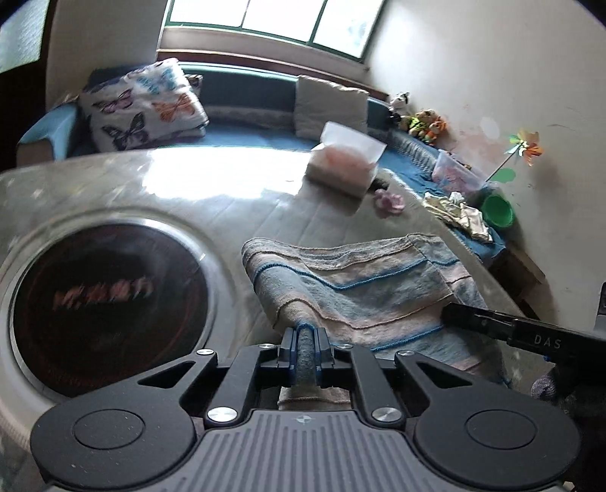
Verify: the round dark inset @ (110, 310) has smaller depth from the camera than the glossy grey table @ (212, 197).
Yes

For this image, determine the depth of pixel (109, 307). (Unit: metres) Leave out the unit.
0.22

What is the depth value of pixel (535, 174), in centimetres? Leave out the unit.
128

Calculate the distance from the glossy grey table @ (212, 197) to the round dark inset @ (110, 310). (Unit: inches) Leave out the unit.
9

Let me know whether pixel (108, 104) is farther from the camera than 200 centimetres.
No

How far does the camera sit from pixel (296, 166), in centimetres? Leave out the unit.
56

